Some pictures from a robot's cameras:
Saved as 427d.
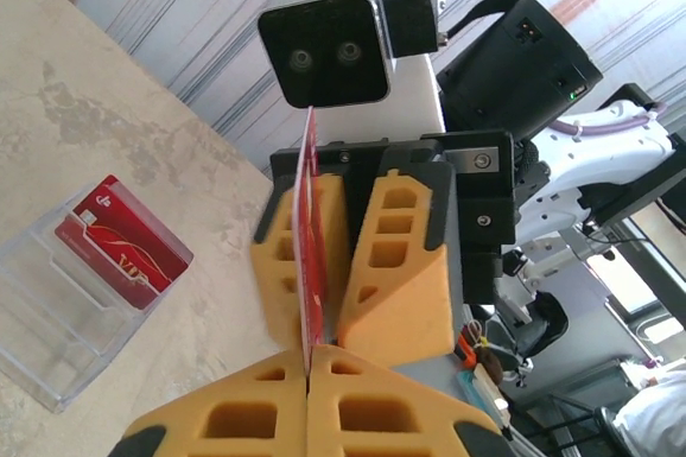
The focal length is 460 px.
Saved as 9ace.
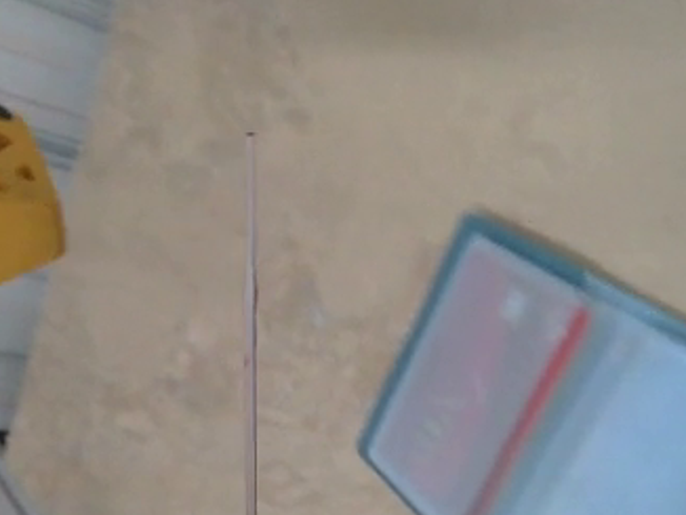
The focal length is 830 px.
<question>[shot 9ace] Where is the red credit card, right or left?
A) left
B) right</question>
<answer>B) right</answer>
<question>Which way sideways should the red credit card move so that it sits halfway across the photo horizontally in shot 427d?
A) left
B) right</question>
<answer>B) right</answer>
